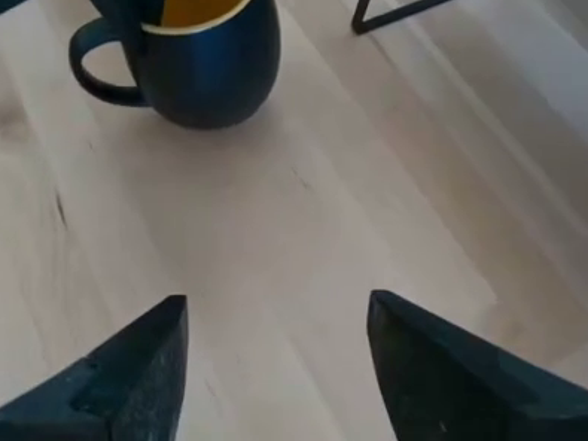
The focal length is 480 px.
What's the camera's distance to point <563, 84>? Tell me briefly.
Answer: The camera sees point <563, 84> at a depth of 42.9 centimetres.
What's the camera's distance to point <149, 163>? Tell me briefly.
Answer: The camera sees point <149, 163> at a depth of 34.6 centimetres.
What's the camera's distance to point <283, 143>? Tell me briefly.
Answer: The camera sees point <283, 143> at a depth of 36.9 centimetres.
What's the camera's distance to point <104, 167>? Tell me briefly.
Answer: The camera sees point <104, 167> at a depth of 34.0 centimetres.
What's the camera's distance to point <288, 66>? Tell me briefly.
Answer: The camera sees point <288, 66> at a depth of 40.1 centimetres.
